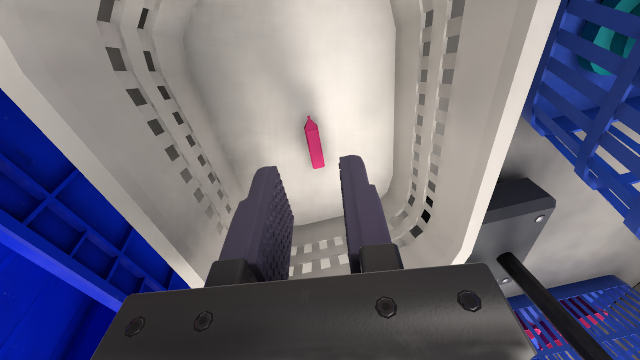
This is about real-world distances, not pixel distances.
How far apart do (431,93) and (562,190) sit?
0.681ft

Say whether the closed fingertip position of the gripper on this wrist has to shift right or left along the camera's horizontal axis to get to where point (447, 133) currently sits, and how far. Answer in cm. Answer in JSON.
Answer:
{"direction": "right", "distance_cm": 6.6}

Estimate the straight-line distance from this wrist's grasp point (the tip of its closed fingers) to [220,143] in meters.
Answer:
0.064

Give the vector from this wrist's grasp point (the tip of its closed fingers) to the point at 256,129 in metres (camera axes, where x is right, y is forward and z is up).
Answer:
(-0.034, 0.018, 0.034)

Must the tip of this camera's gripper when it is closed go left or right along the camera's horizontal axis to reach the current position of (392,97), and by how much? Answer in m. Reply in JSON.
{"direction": "right", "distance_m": 0.045}

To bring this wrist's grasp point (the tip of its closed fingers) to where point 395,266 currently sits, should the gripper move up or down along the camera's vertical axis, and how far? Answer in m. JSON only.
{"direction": "down", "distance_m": 0.018}

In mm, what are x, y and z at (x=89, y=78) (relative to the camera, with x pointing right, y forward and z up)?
(-74, 83, 33)

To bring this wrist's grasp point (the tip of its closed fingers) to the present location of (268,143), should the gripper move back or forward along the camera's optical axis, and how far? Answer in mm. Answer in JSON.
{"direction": "forward", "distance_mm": 25}

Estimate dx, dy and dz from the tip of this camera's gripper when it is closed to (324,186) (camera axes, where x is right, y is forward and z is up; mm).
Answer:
(6, 53, 1)

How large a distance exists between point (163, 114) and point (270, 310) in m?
0.095

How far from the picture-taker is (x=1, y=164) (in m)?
0.221

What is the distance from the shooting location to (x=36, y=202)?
24.4 cm

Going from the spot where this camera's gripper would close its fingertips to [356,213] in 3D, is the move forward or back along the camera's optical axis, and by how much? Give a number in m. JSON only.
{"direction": "back", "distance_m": 0.043}

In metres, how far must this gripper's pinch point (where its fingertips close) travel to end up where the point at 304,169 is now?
0.043

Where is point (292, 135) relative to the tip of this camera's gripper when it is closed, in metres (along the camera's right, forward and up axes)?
(-0.014, 0.024, 0.032)

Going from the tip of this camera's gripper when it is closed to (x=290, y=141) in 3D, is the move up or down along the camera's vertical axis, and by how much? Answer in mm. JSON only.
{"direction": "up", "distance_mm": 29}

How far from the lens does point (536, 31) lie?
8.3cm

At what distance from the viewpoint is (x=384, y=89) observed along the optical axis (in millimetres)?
147

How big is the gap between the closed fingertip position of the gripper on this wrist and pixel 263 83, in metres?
0.062

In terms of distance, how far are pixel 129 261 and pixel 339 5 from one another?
365 mm
